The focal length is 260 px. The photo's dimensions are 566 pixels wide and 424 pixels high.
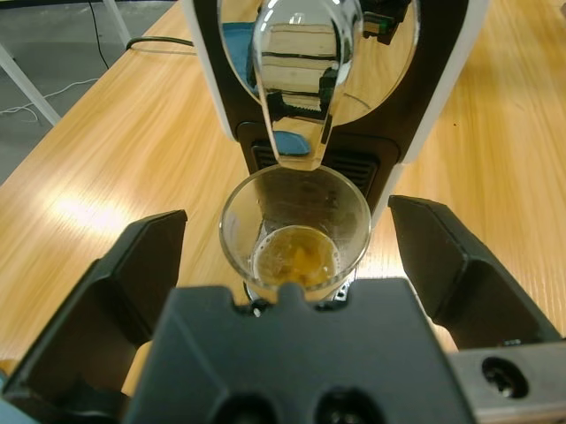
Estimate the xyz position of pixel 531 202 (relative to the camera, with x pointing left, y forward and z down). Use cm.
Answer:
(-23.1, 24.5, -2.5)

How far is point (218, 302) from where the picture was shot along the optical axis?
5.4 cm

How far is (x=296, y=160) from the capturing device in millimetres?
100

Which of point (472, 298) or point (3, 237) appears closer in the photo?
point (472, 298)

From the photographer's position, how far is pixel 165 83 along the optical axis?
0.37 meters

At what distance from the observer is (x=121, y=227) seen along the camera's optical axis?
0.26 metres

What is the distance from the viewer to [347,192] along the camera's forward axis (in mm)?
134

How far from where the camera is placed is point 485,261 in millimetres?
70

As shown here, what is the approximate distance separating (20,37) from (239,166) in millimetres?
3083

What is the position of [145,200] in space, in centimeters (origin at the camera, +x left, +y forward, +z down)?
(15.0, 27.4, -3.0)

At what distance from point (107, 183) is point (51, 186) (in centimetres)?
6.7

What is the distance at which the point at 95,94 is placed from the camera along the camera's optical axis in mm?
368

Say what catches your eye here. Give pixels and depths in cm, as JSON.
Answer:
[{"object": "chrome spout", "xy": [302, 80], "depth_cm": 7.8}]

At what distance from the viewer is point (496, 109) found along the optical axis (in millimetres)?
310

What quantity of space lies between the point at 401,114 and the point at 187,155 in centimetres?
25.4

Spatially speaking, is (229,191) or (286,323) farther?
(229,191)

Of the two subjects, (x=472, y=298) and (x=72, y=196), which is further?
(x=72, y=196)

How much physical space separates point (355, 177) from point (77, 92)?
6.632ft
